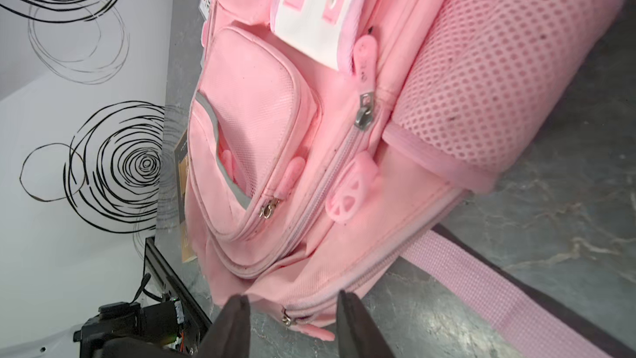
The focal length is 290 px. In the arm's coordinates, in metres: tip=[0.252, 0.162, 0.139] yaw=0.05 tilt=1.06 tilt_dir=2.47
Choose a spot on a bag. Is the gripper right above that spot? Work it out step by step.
Bag: at (415, 5)
Going straight down, the gripper lands at: (466, 251)
Offset right in the image: about 0.013 m, after correcting for the viewing angle (in raw pixels, the point is left of the landing spot)
Offset up in the image: about 0.117 m
Image right, in the arm's axes = (cos(yaw), sin(yaw)) = (cos(0.05), sin(0.05)) = (0.999, 0.050)
Image up, in the arm's axes = (-sin(yaw), cos(yaw)) = (-0.050, 0.999)
Move = offset right * image right + offset up * image up = 0.013 * (0.999, 0.050) + 0.117 * (-0.050, 0.999) = (0.007, 0.118) m
Goal = tip + move = (0.252, 0.162) + (0.007, 0.118) = (0.259, 0.280) m
Length of the move = sqrt(0.007^2 + 0.118^2) = 0.118 m
Lined up (within 0.02 m)? 0.118 >= 0.02, so no
